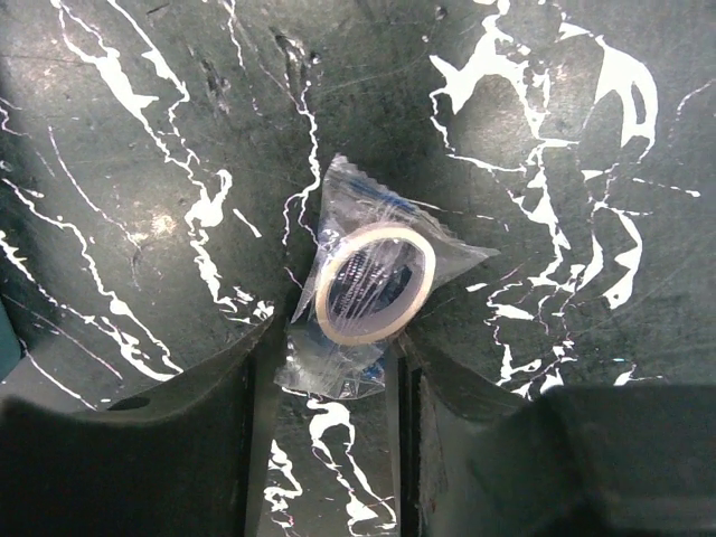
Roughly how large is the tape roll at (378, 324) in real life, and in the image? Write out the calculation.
Physical span ≈ 4.3 cm
Opposite edges: (331, 340), (415, 230)
Span in the image = √((415 − 331)² + (340 − 230)²) = 138 px
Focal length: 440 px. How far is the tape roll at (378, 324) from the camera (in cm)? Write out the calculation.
Depth = focal length × physical span ÷ span in the image = 440 × 4.3 ÷ 138 = 13.7 cm
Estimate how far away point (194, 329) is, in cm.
16.0
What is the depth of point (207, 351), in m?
0.166
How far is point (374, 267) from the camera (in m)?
0.130
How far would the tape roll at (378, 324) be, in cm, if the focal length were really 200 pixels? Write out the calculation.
Depth = focal length × physical span ÷ span in the image = 200 × 4.3 ÷ 138 = 6.2 cm
